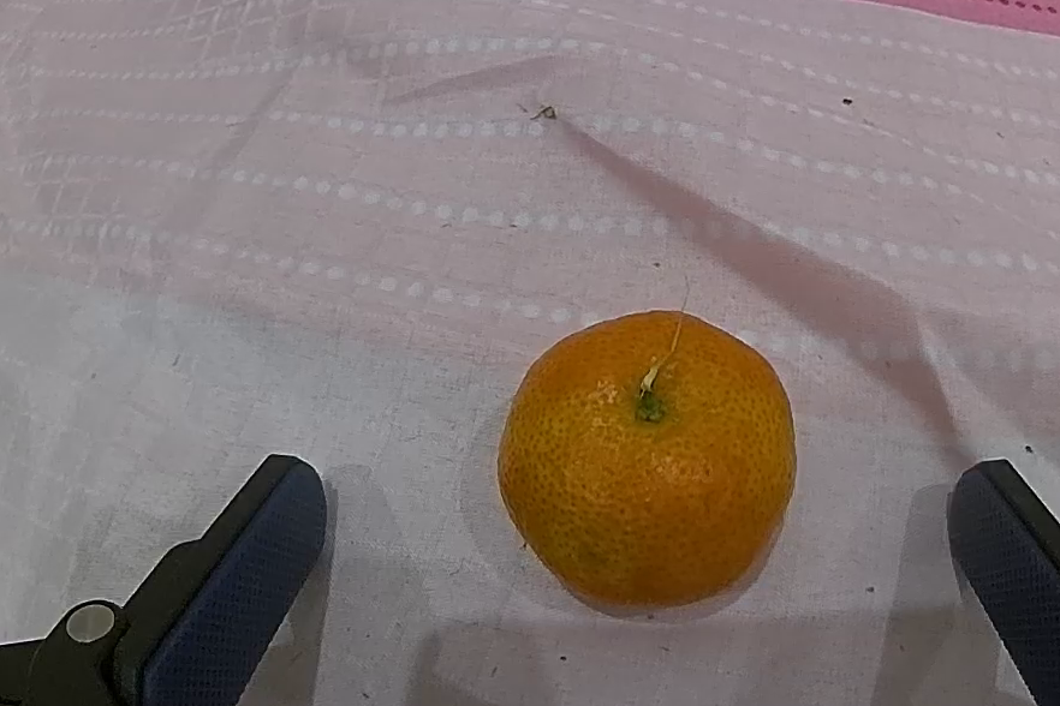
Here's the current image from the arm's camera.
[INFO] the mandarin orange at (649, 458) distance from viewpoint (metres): 0.09
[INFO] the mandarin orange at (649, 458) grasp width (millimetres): 40
